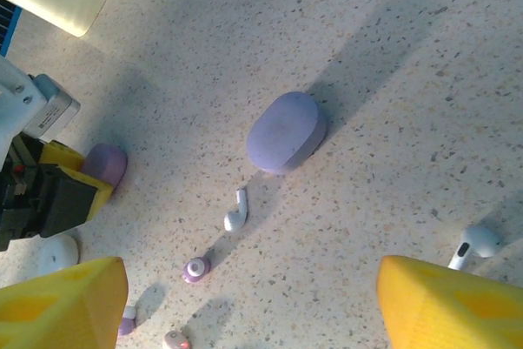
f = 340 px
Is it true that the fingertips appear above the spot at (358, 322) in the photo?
yes
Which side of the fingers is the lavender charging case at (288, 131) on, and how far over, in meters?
0.026 meters to the right
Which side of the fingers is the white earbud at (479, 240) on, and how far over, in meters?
0.114 meters to the right
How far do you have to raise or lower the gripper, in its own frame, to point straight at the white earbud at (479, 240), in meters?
0.042 meters down
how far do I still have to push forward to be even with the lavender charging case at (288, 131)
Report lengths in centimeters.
13.6 centimeters
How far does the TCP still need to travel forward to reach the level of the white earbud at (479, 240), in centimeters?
6.1 centimeters
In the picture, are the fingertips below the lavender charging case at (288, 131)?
yes
